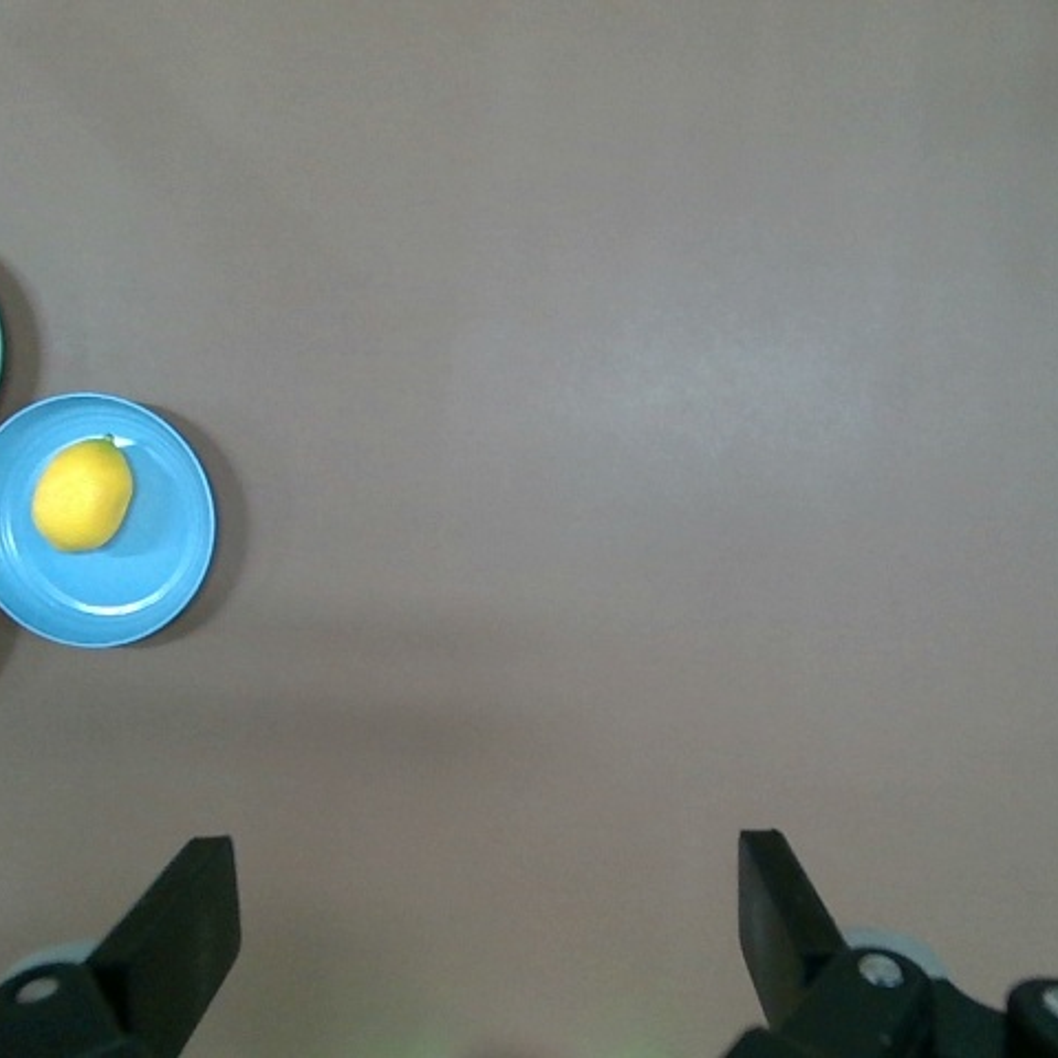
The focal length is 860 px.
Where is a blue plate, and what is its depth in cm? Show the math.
Location: (150, 578)
Edge pixels: (91, 393), (91, 646)
Span in pixels = 646 - 393 = 253 px
Real span ≈ 19.7 cm
Distance = focal length × real span / span in pixels = 860 × 19.7 / 253 = 67.0 cm
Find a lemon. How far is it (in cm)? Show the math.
Location: (82, 492)
Edge pixels: (44, 536), (124, 456)
Span in pixels = √((124 - 44)² + (536 - 456)²) = 113 px
Real span ≈ 8.0 cm
Distance = focal length × real span / span in pixels = 860 × 8.0 / 113 = 60.9 cm
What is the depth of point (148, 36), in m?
0.655
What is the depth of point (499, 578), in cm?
67.5
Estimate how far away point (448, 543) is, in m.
0.674
